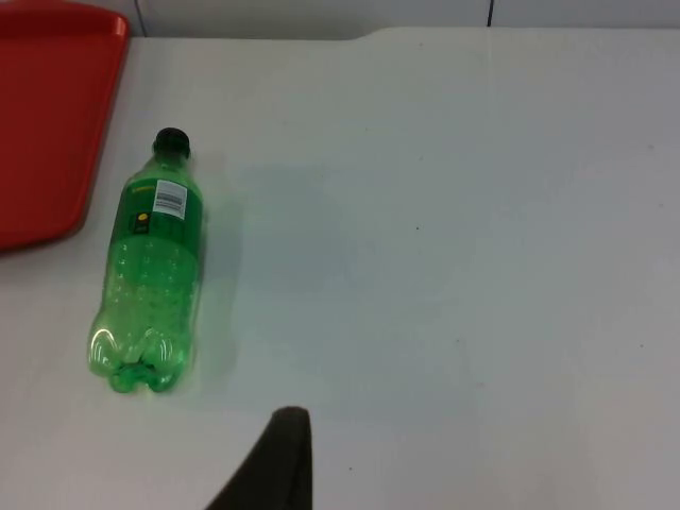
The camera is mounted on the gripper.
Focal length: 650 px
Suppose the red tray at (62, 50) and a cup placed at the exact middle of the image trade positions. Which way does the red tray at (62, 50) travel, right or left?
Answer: Right.
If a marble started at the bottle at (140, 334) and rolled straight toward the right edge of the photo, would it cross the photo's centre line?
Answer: Yes.
